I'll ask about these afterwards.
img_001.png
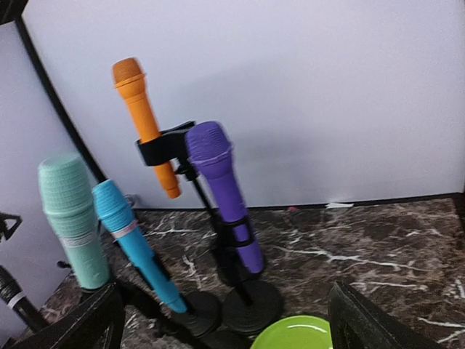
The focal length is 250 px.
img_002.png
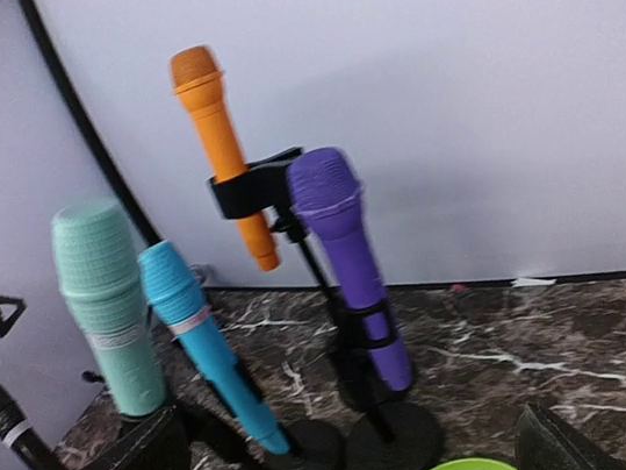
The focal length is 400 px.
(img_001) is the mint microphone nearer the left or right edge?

left

